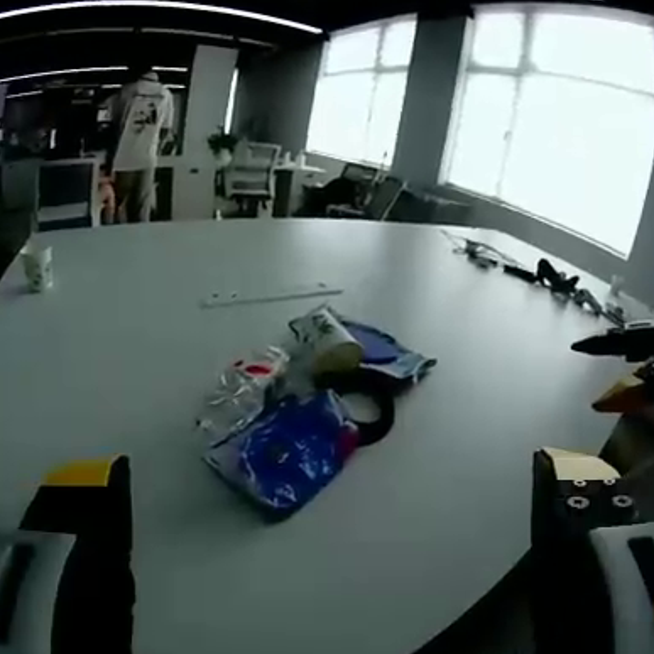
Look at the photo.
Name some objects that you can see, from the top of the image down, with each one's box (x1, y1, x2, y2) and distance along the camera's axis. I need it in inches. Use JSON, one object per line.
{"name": "green potted plant", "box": [208, 127, 238, 164], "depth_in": 129.1}
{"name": "office chair", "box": [223, 142, 281, 218], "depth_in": 125.6}
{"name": "office chair", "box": [34, 159, 100, 232], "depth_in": 67.4}
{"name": "paper cup", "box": [20, 243, 54, 292], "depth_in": 20.1}
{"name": "white plastic strip", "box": [199, 282, 343, 309], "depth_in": 25.0}
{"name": "paper cup", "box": [291, 306, 363, 375], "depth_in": 17.5}
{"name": "clear plastic wrapper", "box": [198, 346, 291, 446], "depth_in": 14.0}
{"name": "black tape roll", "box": [316, 368, 395, 446], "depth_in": 18.2}
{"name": "blue snack bag", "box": [204, 390, 358, 517], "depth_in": 12.6}

